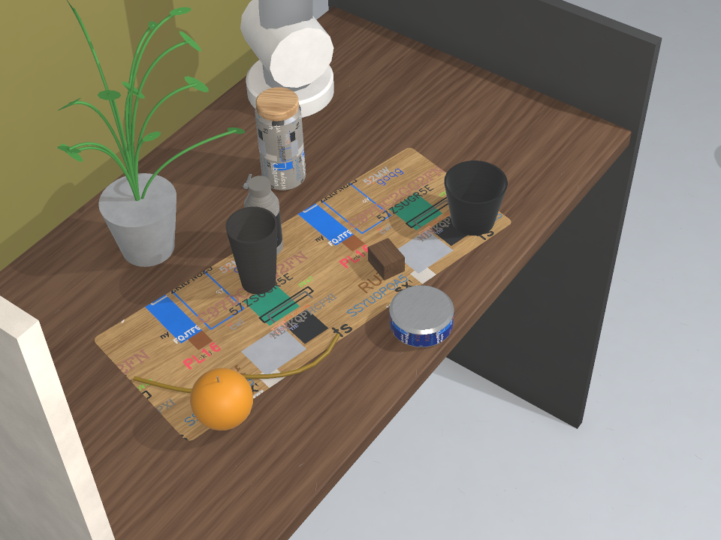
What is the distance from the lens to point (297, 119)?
1657 mm

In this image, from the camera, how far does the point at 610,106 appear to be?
1.81 meters

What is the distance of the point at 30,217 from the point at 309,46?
20.62 inches

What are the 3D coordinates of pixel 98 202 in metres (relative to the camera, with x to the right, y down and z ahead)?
(-0.389, -0.100, 1.734)

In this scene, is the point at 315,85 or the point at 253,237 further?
the point at 315,85

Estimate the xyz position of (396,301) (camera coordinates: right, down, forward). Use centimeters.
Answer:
(4.7, 4.1, 154.6)

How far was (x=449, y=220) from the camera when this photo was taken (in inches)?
66.72

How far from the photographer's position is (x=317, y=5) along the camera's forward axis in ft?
11.25

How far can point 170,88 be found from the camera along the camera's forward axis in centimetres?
201.7

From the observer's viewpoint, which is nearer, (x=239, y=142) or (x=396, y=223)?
(x=396, y=223)

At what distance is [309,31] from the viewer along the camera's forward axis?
1.75m

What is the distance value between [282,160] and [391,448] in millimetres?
883

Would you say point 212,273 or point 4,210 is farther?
point 4,210

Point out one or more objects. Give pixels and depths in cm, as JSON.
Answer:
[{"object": "cup", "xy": [475, 189], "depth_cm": 169.3}, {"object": "block", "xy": [386, 259], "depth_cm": 160.6}]

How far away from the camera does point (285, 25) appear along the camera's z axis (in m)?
1.75

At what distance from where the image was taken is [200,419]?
142.3 cm

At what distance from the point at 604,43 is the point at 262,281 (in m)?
0.63

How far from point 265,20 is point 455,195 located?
39.6 centimetres
